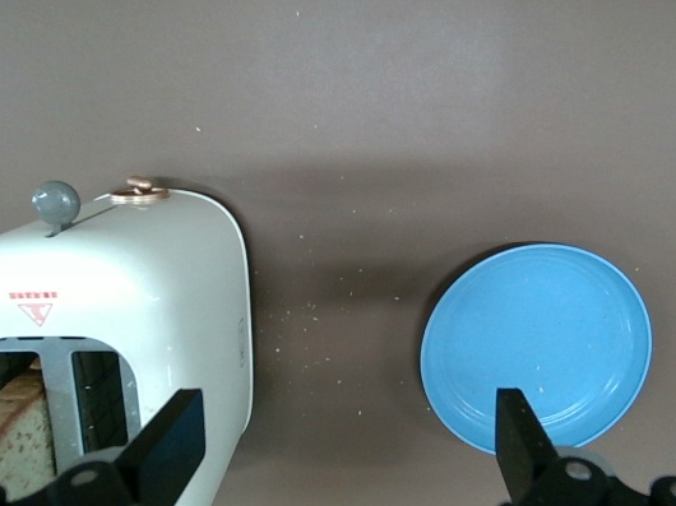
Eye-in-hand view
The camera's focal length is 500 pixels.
the toaster located at (121, 289) distance from viewpoint:
10.0 inches
the blue plate located at (541, 320) L/R:
Right
claw alignment to the toaster located at (121, 289):
Left: 4.9 inches and up: 0.5 inches
gripper advance to level with the blue plate located at (541, 320):
10.4 inches
